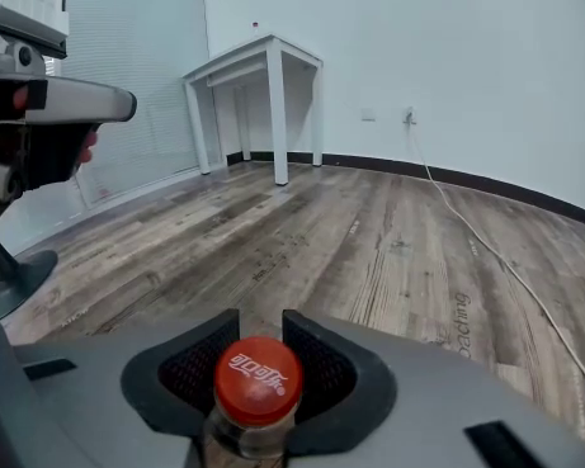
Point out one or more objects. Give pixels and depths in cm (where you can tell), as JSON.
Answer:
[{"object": "blinds", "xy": [127, 56], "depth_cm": 59.1}, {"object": "soda bottle", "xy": [256, 381]}]

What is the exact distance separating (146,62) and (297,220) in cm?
136.2

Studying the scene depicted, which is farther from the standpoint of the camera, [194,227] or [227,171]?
[227,171]

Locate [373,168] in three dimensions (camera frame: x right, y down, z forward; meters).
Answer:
(0.560, -0.435, 1.236)

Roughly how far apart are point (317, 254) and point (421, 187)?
2.851ft

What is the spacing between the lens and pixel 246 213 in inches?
28.23

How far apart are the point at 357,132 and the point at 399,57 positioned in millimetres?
538

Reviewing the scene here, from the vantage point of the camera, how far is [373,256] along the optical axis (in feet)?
1.631

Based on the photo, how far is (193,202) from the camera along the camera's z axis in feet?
2.752

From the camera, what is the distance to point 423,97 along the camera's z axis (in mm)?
870

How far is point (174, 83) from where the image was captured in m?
0.927

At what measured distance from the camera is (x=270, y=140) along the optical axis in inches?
59.80

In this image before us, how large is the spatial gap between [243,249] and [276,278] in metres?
0.148

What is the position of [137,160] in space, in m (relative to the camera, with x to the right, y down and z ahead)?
(-0.975, -0.461, 0.923)

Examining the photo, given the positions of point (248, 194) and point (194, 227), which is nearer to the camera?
point (194, 227)

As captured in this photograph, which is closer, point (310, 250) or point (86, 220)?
point (310, 250)

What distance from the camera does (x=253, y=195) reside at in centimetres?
88.1

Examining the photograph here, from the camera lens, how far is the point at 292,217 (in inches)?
27.15
